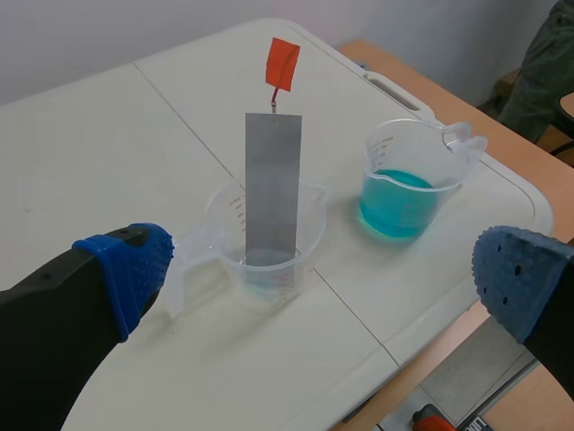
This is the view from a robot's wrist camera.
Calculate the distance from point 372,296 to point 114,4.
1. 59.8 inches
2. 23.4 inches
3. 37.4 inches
2.
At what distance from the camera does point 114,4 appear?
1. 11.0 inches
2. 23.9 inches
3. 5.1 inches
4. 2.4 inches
2.
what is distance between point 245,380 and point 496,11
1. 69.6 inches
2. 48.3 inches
2.
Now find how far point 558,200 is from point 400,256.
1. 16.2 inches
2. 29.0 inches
1.
